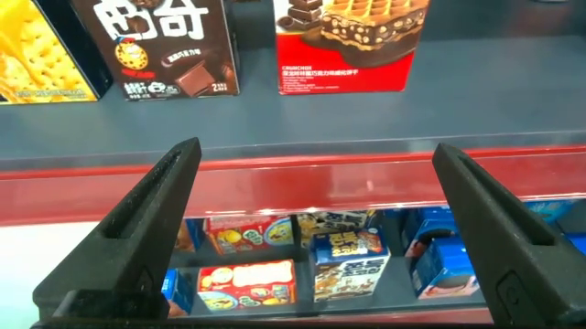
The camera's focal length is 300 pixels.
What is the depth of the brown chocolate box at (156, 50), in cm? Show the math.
Actual size ≈ 9.6 cm
Endpoints: (99, 50), (233, 50)
Apparent size = 233 − 99 = 134 px
Distance from the camera = focal length × actual size ÷ apparent size = 300 × 9.6 ÷ 134 = 21.5 cm
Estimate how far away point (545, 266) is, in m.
0.070
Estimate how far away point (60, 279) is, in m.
0.067
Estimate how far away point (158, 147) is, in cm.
21.3
